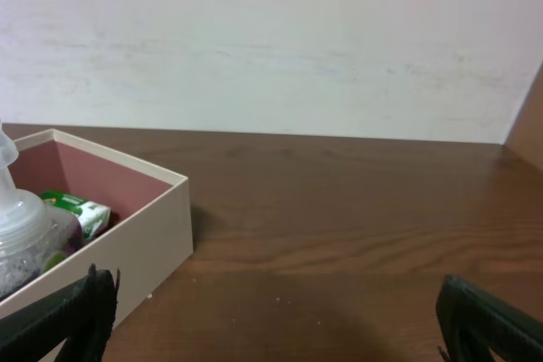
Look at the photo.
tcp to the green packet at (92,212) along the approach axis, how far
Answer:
22.1 cm
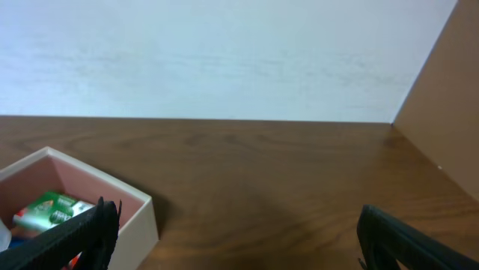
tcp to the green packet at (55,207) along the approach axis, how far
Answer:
19.1 cm
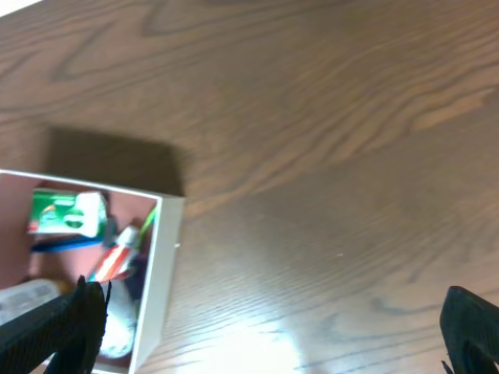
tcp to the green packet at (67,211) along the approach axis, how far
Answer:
29.7 cm
